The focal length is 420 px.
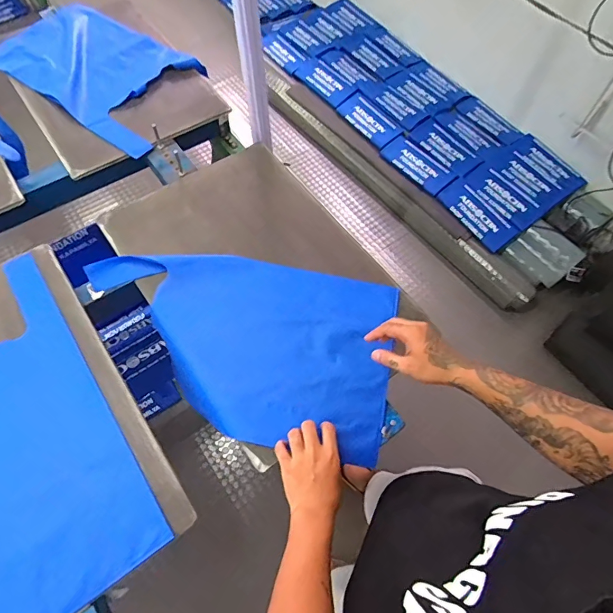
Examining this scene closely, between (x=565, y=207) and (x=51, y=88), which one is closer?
(x=51, y=88)

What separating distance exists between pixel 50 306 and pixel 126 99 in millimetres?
550

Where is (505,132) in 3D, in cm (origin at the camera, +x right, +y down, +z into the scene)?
(91.5, -80.1, 193.7)

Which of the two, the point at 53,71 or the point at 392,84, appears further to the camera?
the point at 392,84

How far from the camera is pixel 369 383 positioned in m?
0.692

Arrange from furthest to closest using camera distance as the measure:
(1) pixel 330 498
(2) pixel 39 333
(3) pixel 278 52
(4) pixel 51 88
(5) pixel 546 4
(3) pixel 278 52 → (5) pixel 546 4 → (4) pixel 51 88 → (2) pixel 39 333 → (1) pixel 330 498

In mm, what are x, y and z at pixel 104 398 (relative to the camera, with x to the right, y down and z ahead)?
(-330, 150, 688)

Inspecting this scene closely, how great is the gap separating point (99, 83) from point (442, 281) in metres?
1.391

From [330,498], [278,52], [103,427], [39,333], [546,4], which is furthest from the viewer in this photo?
[278,52]

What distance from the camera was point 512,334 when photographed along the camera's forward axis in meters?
1.746

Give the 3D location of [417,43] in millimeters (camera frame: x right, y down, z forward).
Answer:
(581, -1374, 2200)

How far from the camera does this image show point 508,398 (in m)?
0.522

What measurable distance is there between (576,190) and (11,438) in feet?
6.851

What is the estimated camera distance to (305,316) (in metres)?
0.774

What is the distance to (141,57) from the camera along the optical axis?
1.081m

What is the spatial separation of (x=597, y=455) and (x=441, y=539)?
199mm

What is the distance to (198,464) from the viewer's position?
4.652 ft

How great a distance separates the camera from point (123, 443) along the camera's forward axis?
0.660 metres

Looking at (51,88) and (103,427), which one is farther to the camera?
(51,88)

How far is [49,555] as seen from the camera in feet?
1.913

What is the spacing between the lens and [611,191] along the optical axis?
1.711 m

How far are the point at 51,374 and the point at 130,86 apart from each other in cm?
71.6

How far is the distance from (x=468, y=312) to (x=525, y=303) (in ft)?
0.746
